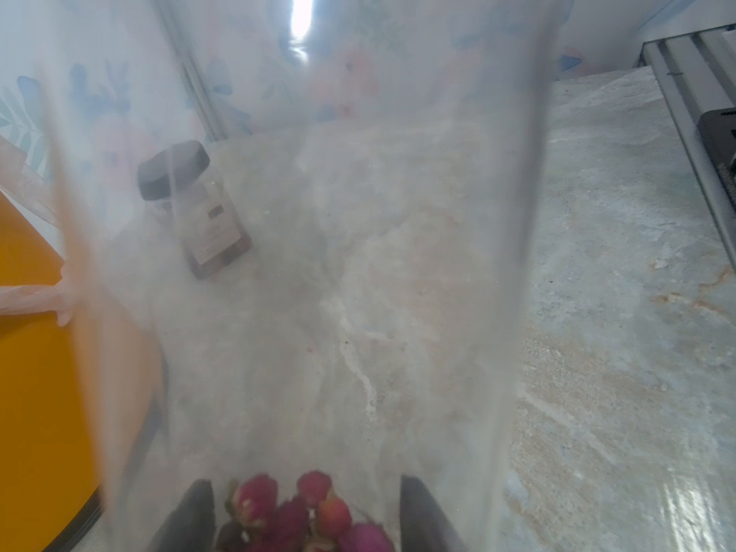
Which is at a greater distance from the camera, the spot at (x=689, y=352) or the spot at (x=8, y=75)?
the spot at (x=8, y=75)
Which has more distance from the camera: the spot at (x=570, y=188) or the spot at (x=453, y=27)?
the spot at (x=453, y=27)
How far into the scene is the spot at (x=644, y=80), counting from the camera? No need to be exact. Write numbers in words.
forty-seven centimetres
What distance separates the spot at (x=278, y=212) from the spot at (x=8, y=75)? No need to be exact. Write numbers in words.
forty-four centimetres
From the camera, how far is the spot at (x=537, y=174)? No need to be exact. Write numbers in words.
thirty-nine centimetres
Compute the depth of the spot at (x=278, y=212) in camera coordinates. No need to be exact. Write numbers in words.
forty-one centimetres
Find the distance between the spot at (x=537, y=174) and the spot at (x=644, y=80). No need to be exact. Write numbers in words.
nineteen centimetres
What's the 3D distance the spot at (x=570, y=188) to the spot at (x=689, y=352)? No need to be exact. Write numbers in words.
seventeen centimetres
